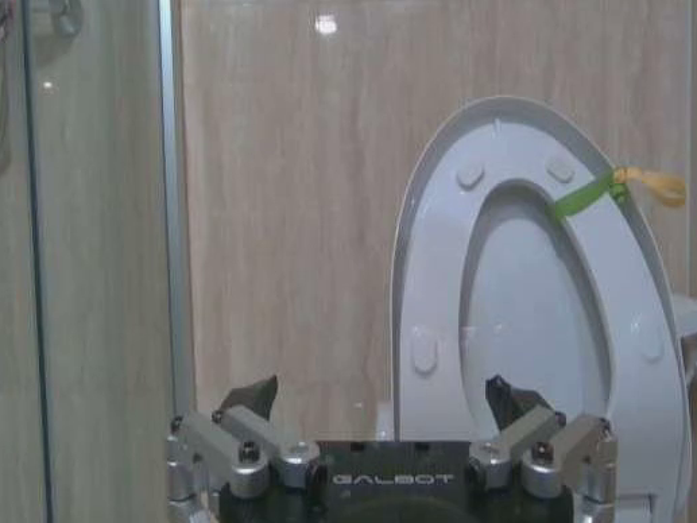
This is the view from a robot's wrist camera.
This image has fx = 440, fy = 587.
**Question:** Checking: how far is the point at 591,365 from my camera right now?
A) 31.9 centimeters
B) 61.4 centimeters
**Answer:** B

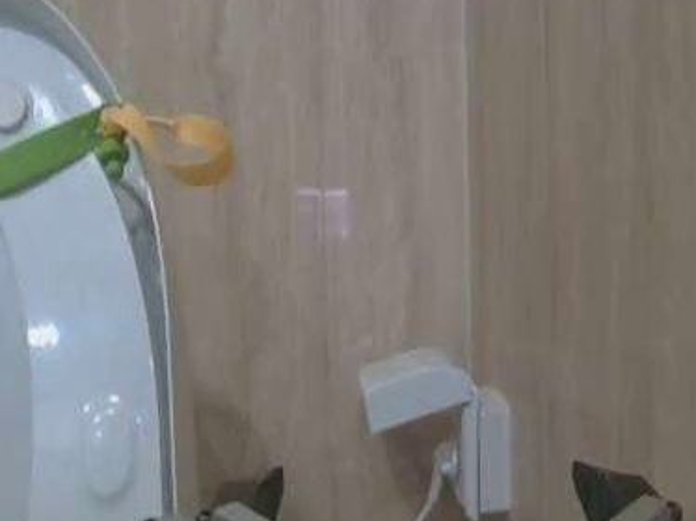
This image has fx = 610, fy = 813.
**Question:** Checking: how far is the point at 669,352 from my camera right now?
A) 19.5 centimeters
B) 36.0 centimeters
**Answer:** B

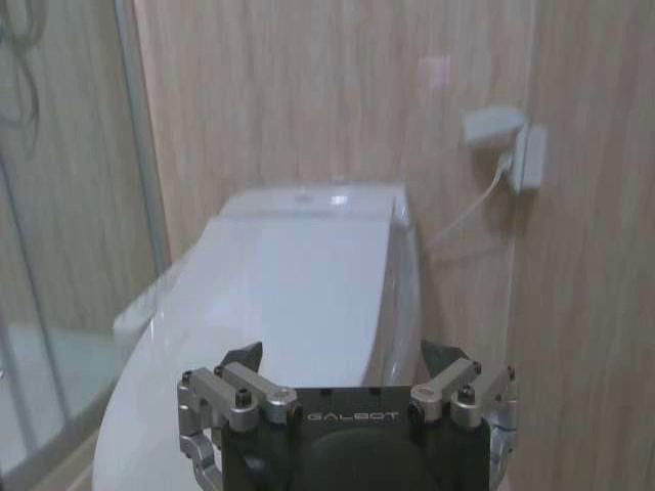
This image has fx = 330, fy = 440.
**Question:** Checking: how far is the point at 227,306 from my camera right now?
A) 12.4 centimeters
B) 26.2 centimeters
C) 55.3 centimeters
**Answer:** C

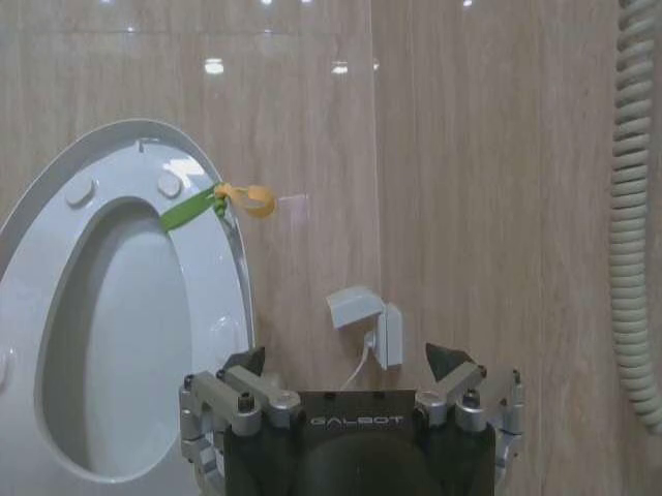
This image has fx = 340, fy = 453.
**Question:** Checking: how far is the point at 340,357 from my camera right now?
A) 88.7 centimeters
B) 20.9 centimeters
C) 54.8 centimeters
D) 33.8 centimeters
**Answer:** A

